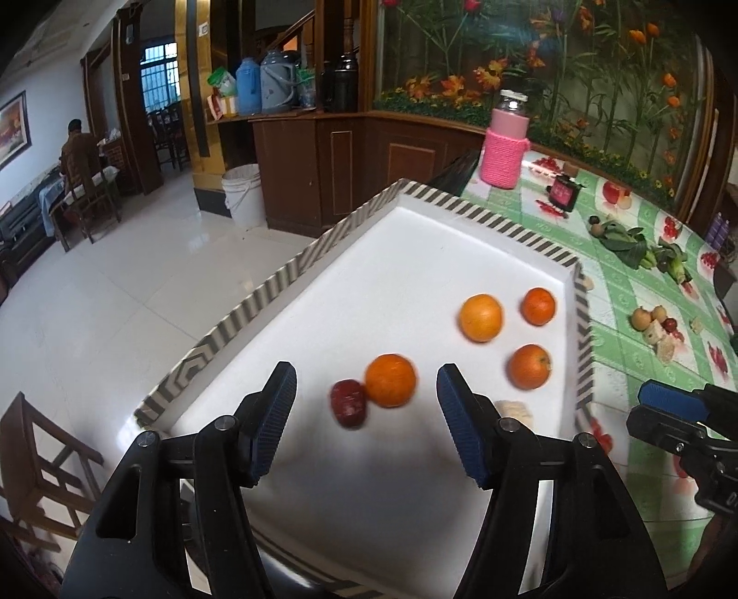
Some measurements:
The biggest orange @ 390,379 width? Approx. 29 millimetres
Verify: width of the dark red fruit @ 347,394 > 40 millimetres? No
